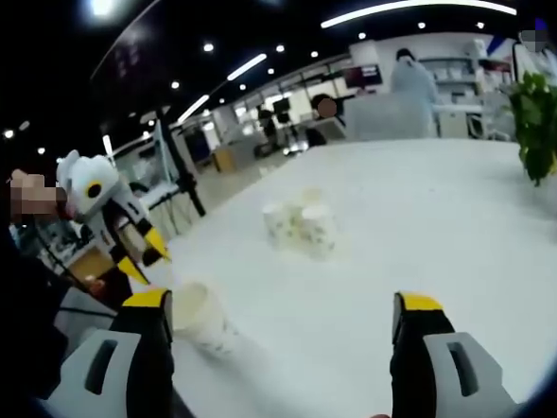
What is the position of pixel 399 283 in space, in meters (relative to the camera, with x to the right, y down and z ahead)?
(0.170, 0.106, 0.232)

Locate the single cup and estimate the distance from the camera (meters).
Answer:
[200,318], 0.165 meters

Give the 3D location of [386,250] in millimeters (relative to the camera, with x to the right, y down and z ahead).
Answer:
(180, 70, 298)

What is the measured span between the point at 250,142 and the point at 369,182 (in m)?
5.050

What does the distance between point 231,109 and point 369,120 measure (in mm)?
5426

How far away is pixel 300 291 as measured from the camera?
28.8 centimetres

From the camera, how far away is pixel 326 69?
174.36 inches

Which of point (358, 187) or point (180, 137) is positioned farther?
point (180, 137)

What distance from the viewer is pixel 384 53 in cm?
308.7

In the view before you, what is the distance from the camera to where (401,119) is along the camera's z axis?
822 millimetres

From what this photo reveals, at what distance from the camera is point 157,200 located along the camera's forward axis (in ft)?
1.927

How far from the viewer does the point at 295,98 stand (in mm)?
5099

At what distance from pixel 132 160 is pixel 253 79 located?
14.155ft

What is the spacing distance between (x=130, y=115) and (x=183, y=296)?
5.658 meters

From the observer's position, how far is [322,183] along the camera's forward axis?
64.7 cm

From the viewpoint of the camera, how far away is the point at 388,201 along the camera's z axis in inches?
16.62

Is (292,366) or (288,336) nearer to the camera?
(292,366)

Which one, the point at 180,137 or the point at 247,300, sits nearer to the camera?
the point at 247,300

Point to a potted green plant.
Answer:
[545, 127]
